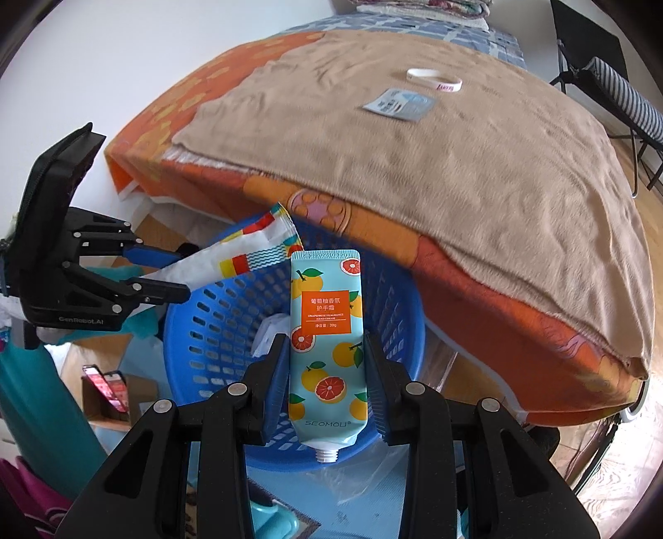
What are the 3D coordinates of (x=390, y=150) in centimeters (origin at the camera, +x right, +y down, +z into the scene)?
(5.4, -10.6, 19.4)

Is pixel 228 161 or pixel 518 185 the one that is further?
pixel 228 161

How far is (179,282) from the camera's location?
0.185 metres

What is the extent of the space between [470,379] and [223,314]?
41.5 centimetres

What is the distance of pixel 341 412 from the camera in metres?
0.099

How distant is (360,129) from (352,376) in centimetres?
21.1

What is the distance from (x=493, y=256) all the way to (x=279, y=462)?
0.219m

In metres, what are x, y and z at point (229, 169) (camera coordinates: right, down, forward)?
(-0.098, -0.107, 0.230)

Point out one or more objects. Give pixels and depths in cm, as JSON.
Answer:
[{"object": "bed", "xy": [476, 265], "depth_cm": 15.2}, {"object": "tan blanket", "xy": [415, 166], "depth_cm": 18.3}]

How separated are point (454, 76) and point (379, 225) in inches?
11.77

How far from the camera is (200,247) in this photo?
23.85 inches

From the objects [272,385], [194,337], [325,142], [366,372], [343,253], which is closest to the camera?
[272,385]

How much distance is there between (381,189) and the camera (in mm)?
183

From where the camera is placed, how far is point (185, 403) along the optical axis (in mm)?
188

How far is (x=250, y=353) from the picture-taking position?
37.6cm

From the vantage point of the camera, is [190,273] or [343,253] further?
[190,273]

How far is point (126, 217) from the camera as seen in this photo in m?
0.670

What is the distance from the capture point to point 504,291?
0.141 m
